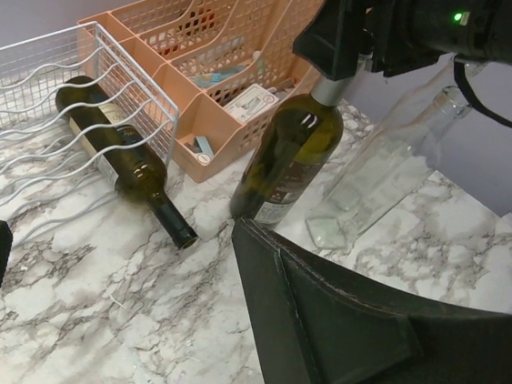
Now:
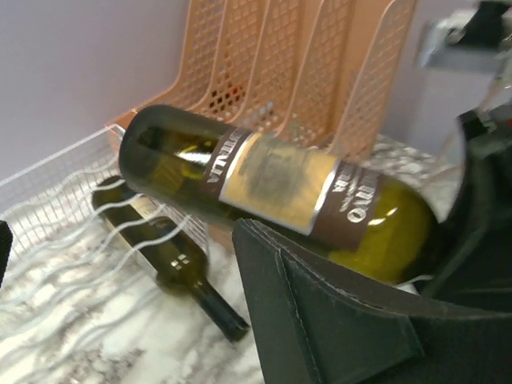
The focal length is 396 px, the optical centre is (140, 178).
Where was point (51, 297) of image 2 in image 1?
[3, 187]
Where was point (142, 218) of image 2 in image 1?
[110, 123]
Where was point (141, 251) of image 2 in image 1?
[105, 155]
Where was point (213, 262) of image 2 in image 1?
[168, 176]
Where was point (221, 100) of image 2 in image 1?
[197, 23]
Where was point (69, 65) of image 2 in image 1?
out of view
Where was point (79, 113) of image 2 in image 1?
[52, 1]
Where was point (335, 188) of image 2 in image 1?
moved
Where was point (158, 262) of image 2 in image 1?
[120, 168]
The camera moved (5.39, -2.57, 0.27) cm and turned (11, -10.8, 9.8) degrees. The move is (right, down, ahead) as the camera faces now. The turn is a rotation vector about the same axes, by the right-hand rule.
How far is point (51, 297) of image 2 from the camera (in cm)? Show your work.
Match in image 1: (3, 187)
Lens distortion: small
With the camera's turn undone = (3, 187) rotated by (-11, 10.8, -9.8) degrees = (89, 279)
Shift in x = 89 - 51 = 38 px
Pixels from centre = 89 - 140 = -51 px
Depth = (focal length * move right - pixels from centre * move ahead) / shift = (396 * 5.39 - (-51) * 0.27) / 38 = (2134.44 - (-13.77)) / 38 = 2148.21 / 38 = 56.5 cm
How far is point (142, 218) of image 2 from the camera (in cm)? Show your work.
Match in image 1: (110, 123)
Lens distortion: small
With the camera's turn undone = (110, 123) rotated by (-11, 10.8, -9.8) degrees = (182, 199)
Shift in x = 182 - 142 = 40 px
Pixels from centre = 182 - 140 = 42 px
Depth = (focal length * move right - pixels from centre * move ahead) / shift = (396 * 5.39 - 42 * 0.27) / 40 = (2134.44 - 11.34) / 40 = 2123.1 / 40 = 53.1 cm
